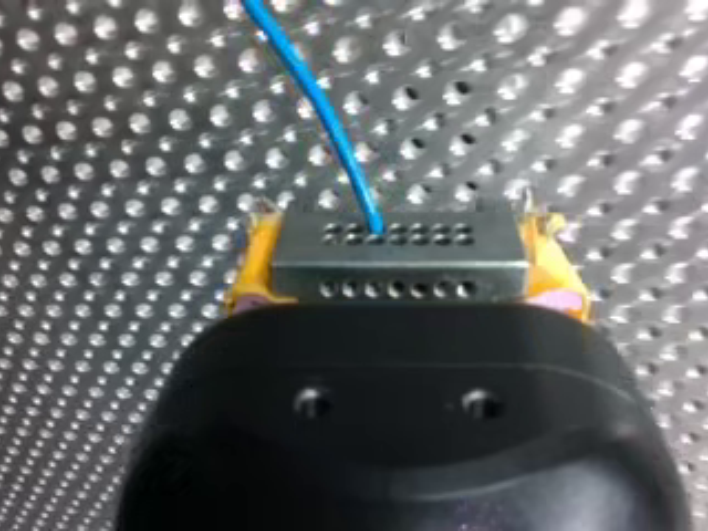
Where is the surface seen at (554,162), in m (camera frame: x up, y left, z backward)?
(0.039, -0.076, -0.250)

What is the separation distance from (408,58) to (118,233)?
17.4 cm

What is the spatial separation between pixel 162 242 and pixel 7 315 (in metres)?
0.133

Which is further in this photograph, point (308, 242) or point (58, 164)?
point (58, 164)

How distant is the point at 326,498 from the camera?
0.065 meters

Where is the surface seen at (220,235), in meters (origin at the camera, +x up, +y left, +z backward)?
(0.014, 0.064, -0.320)

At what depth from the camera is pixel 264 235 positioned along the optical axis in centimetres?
12.6

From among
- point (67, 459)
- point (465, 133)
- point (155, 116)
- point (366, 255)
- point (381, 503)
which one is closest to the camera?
point (381, 503)

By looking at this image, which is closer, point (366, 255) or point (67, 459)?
point (366, 255)

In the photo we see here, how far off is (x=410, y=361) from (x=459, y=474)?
0.017 metres

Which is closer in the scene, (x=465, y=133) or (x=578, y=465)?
(x=578, y=465)

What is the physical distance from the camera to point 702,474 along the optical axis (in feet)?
1.014

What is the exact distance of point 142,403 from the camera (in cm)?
40.4

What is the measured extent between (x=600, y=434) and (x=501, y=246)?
0.158 ft

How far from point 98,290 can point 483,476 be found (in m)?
0.331

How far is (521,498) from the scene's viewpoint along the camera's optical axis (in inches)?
2.53

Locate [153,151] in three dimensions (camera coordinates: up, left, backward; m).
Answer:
(0.051, 0.089, -0.300)

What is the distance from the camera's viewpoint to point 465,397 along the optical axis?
7.4 cm

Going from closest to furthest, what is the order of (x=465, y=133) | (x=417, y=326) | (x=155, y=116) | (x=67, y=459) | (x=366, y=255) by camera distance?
1. (x=417, y=326)
2. (x=366, y=255)
3. (x=465, y=133)
4. (x=155, y=116)
5. (x=67, y=459)

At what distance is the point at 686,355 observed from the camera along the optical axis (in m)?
0.277

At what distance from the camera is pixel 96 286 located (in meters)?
0.360

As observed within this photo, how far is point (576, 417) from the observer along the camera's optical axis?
0.071 m

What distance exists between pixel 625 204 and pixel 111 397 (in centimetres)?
31.3
